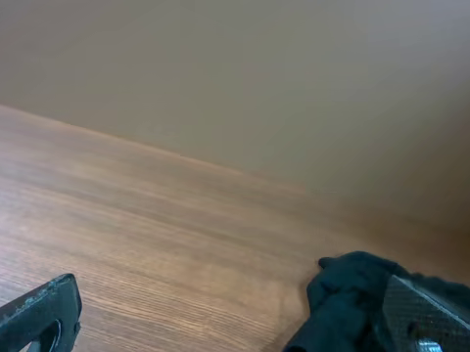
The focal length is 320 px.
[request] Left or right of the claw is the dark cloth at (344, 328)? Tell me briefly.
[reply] Pretty sure it's right.
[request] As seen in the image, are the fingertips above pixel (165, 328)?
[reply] Yes.
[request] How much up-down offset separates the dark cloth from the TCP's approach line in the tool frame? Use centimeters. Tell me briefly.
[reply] Estimate: 19.4 cm down.
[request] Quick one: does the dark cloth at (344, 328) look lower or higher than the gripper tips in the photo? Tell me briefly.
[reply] The dark cloth at (344, 328) is lower in the photo.
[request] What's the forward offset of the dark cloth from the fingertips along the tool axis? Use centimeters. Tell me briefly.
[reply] 14.8 cm from the fingertips.
